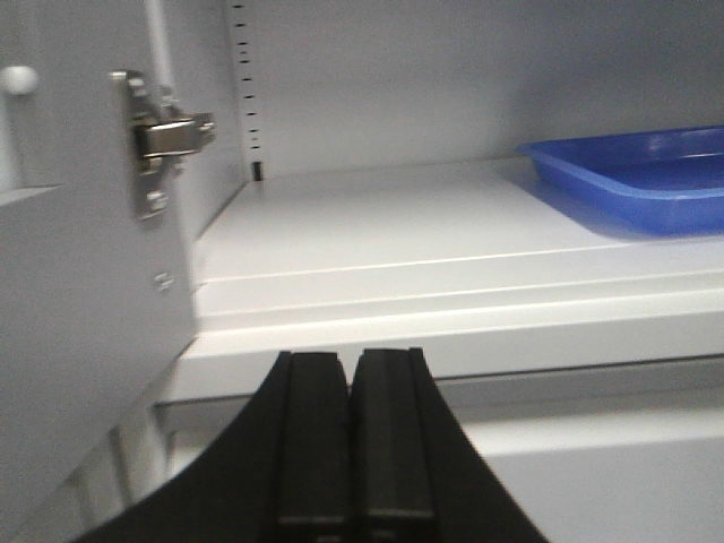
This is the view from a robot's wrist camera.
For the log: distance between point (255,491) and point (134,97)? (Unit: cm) 20.6 centimetres
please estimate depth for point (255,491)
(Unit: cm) 7.1 centimetres
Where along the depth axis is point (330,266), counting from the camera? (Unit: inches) 14.2 inches
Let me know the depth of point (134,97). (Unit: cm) 23.6 centimetres
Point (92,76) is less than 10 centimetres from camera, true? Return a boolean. False
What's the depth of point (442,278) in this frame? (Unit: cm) 32.6 centimetres
